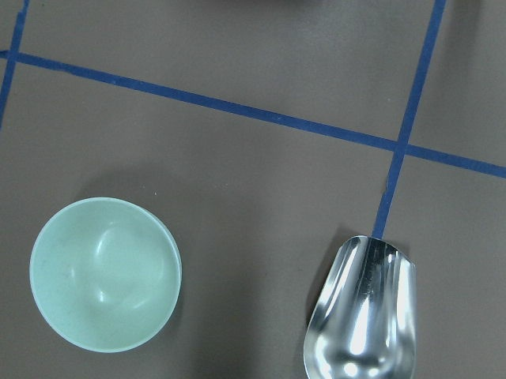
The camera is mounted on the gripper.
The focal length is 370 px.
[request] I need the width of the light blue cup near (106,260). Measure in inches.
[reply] Just about 5.2in.
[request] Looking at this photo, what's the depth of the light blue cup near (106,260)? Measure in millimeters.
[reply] 363mm or so.
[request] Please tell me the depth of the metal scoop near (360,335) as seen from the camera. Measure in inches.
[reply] Depth: 12.9in.
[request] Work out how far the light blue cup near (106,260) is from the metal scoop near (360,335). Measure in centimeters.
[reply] 25.2cm or so.
